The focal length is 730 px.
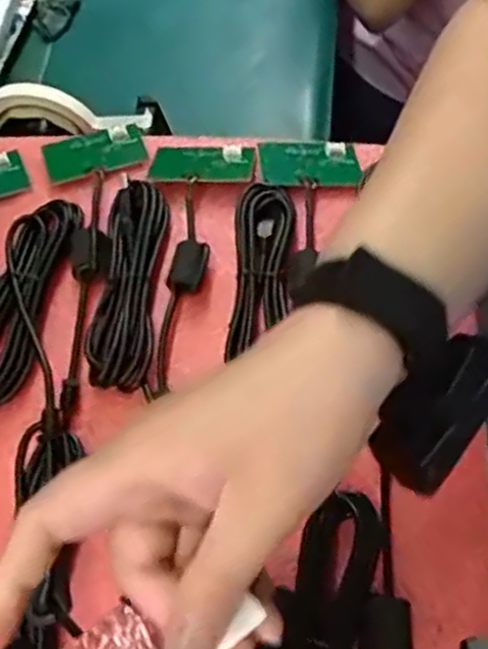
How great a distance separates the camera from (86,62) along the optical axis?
77.8cm

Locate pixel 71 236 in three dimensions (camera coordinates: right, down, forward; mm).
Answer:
(-107, -55, 463)

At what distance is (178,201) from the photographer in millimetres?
493

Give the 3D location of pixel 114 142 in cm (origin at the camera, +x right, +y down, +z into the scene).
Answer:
(-9.1, -12.8, 52.4)

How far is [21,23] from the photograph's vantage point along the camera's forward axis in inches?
30.88

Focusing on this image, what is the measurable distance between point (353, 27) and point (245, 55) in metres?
0.277

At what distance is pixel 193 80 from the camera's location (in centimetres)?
76.8

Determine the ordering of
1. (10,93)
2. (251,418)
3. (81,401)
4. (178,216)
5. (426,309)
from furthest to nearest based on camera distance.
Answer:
1. (10,93)
2. (178,216)
3. (81,401)
4. (426,309)
5. (251,418)

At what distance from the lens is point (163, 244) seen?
0.477m

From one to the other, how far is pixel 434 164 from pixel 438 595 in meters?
0.216

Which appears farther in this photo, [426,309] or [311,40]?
[311,40]

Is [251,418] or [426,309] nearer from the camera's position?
[251,418]

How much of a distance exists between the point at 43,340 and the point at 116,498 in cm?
23.2

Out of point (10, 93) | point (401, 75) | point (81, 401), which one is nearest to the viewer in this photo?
point (81, 401)

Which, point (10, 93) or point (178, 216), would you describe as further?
point (10, 93)

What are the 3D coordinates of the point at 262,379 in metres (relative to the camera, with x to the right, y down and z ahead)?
(0.006, 0.018, 0.245)

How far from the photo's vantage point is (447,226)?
0.965ft

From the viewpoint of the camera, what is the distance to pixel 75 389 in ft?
1.370

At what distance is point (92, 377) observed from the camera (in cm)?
41.6

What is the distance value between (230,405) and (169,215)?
263mm

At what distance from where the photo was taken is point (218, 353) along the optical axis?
0.438 m

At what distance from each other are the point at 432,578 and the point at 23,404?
0.803 feet

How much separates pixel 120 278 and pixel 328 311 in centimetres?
21.3
